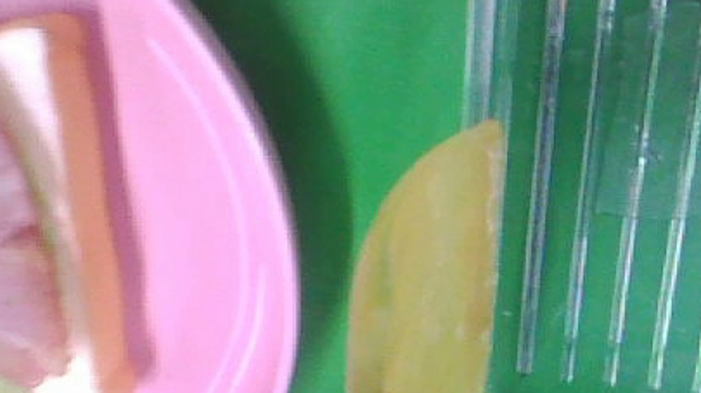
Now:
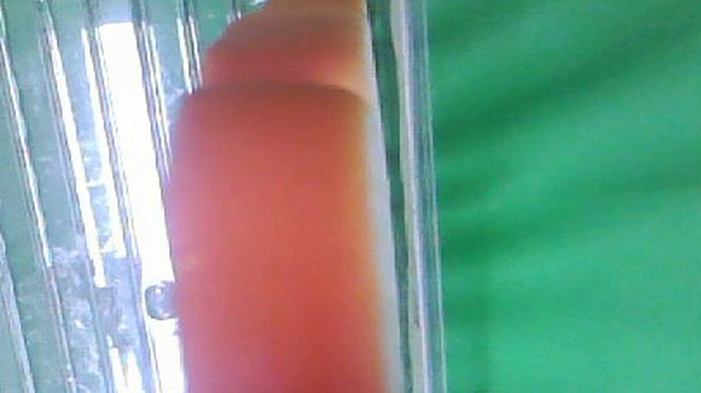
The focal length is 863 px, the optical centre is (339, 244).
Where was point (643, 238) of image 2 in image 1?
out of view
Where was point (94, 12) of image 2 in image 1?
out of view
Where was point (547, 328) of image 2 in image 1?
out of view
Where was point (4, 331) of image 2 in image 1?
[584, 78]
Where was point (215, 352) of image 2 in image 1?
moved
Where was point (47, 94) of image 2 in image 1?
out of view
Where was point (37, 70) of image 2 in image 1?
out of view
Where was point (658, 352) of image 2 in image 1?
out of view
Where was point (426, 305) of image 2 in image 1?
out of view
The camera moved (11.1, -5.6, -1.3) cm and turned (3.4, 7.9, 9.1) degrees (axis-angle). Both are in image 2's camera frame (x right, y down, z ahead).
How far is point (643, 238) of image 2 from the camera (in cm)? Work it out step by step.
Match in image 1: out of view, so can't triangulate
Depth ≈ 21.9 cm
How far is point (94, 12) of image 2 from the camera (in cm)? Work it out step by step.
Match in image 1: out of view, so can't triangulate
Depth ≈ 20.6 cm
